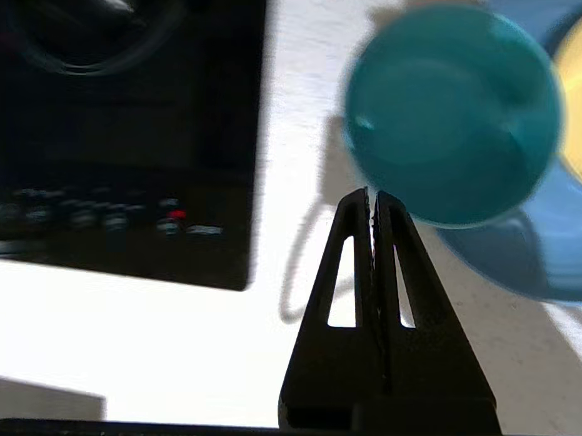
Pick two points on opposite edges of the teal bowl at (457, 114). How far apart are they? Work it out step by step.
Physical size ≈ 11.4 cm
Endpoints: (366, 48), (541, 175)
Apparent size = √((541 - 366)² + (175 - 48)²) = 216 px
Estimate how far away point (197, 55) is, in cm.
30.8
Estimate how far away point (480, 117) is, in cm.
24.8
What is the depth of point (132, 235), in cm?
32.0
